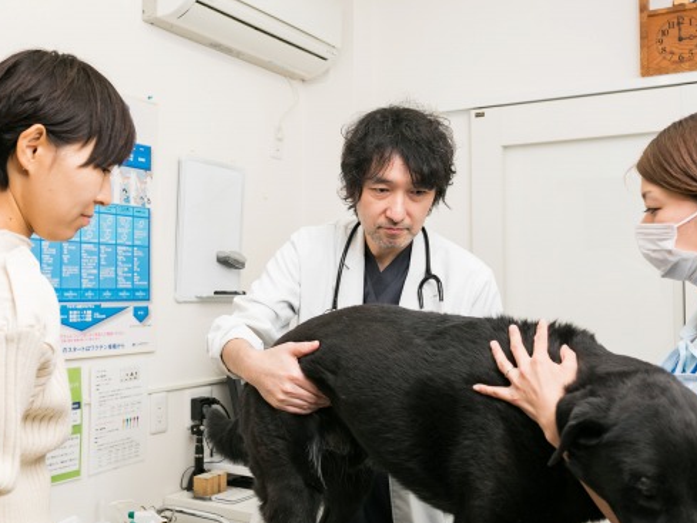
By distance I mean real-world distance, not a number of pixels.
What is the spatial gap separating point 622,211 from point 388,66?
1412 millimetres

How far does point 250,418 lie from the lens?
1426 millimetres

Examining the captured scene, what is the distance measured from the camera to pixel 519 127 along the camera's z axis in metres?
3.18

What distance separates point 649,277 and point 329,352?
79.4 inches

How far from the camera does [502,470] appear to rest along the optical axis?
1084 mm

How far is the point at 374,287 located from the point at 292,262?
22 cm

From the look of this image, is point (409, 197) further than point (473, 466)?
Yes

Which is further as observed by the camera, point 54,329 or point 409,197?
point 409,197

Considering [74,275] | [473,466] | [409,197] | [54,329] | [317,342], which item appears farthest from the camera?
[74,275]

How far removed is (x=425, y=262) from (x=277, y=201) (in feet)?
5.71

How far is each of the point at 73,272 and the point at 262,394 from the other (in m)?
1.29

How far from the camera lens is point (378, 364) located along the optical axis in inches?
49.1

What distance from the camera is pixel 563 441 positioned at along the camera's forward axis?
925 mm

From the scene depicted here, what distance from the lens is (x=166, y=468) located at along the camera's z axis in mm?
2765

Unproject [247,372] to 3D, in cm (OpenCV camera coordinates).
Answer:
(-20, 22, 141)

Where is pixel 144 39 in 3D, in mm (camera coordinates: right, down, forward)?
(-774, -846, 2698)

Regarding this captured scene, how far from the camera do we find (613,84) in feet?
9.71

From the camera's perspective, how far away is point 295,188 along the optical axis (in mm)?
3548

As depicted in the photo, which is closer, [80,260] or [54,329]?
[54,329]

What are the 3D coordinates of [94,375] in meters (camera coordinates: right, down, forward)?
(-0.89, 0.40, 2.48)

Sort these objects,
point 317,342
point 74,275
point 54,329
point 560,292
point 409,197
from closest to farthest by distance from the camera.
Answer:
point 54,329
point 317,342
point 409,197
point 74,275
point 560,292

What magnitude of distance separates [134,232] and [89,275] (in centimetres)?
25

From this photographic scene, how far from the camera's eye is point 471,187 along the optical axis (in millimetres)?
3302
